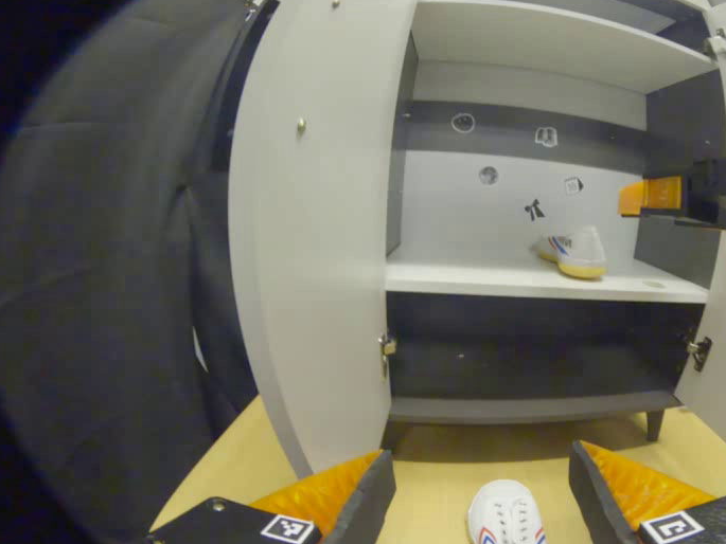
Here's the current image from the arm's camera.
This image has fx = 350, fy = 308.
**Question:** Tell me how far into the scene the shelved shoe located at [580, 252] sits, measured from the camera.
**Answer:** approximately 0.37 m

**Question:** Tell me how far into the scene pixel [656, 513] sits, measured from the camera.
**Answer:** approximately 0.05 m

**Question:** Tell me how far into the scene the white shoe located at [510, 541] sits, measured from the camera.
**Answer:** approximately 0.23 m

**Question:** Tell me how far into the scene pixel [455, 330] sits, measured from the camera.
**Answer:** approximately 0.63 m

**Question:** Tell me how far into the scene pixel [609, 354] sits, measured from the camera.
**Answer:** approximately 0.48 m

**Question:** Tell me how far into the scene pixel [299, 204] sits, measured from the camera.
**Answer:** approximately 0.19 m

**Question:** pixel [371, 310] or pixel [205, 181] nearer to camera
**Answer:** pixel [371, 310]

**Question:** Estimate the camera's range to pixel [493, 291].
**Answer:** approximately 0.37 m

